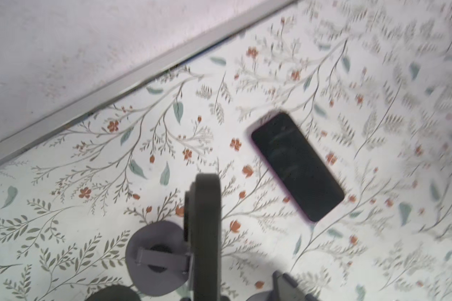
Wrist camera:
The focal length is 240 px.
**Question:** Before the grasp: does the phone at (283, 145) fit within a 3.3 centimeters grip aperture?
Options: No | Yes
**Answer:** No

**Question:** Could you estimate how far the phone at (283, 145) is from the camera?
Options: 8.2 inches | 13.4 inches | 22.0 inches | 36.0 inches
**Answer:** 13.4 inches

